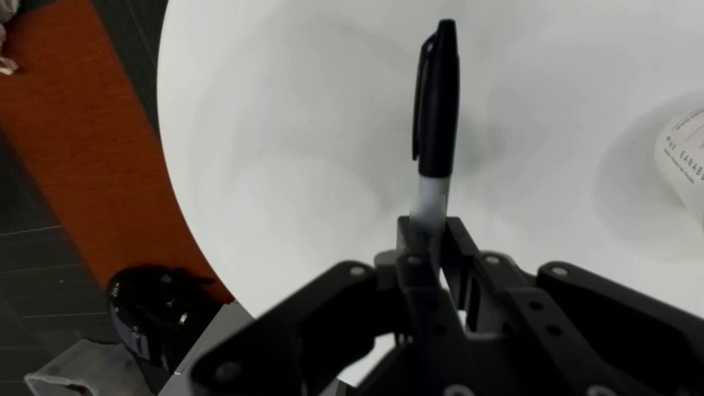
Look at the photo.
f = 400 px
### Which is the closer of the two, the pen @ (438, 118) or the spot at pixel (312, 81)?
Closer: the pen @ (438, 118)

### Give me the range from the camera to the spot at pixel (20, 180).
It's roughly 161.6 cm from the lens.

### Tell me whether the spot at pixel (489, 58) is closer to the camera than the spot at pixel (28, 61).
Yes

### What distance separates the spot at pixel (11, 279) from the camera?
Looks like 196.7 cm.

